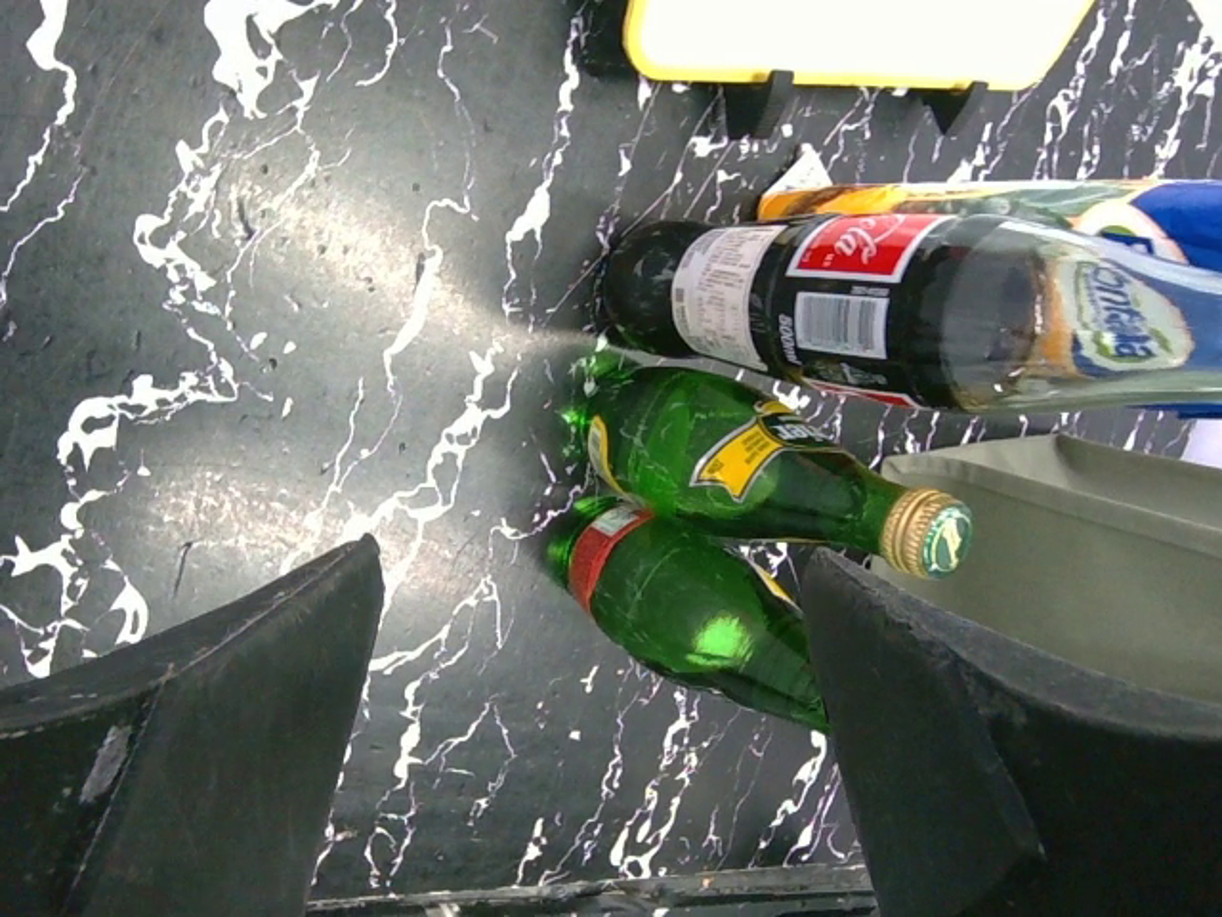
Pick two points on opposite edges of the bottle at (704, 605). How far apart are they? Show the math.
Physical size ≈ 5.7 cm
Edges: (664, 674), (734, 556)
Size in the image = √((734 - 664)² + (674 - 556)²) = 137 px
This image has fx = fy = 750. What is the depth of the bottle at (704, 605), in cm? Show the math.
Depth = focal length · physical size / size in the image = 750 · 5.7 / 137 = 31.2 cm
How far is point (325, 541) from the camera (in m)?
0.320
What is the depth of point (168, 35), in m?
0.250
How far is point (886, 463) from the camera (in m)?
0.492
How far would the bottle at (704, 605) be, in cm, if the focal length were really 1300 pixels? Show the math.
Depth = focal length · physical size / size in the image = 1300 · 5.7 / 137 = 54.1 cm
